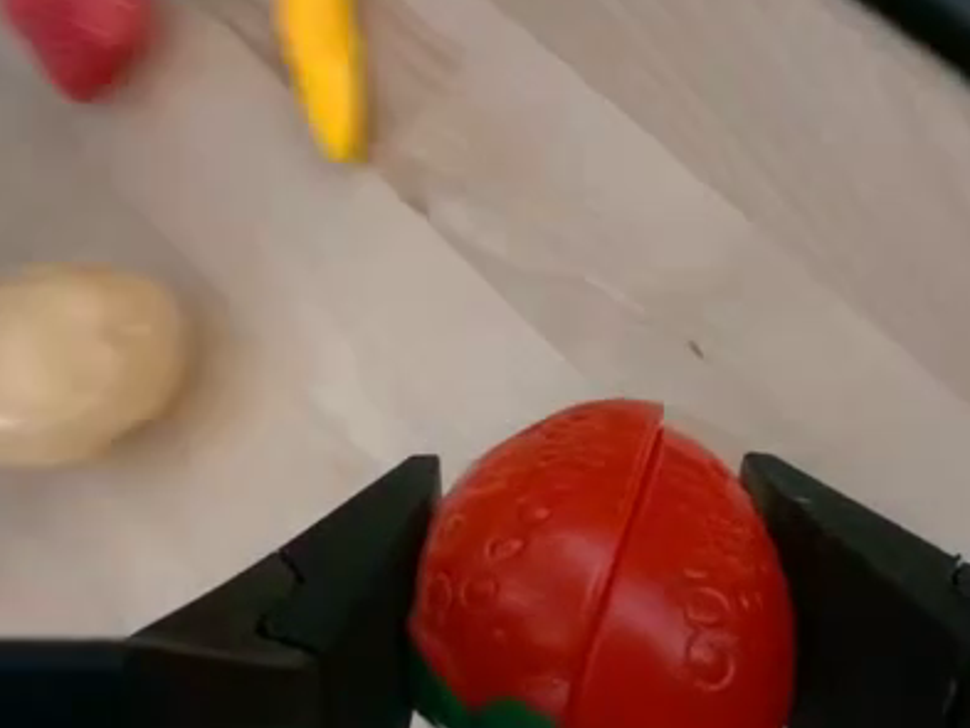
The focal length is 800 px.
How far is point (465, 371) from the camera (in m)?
0.174
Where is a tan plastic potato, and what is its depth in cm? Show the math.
Location: (43, 366)
Edges: (6, 282), (88, 456)
Size in the image = √((88 − 6)² + (456 − 282)²) = 192 px
Actual size ≈ 4.0 cm
Distance from the camera = focal length × actual size ÷ size in the image = 800 × 4.0 ÷ 192 = 16.7 cm
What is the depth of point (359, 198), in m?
0.184
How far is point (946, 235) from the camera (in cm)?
15.6
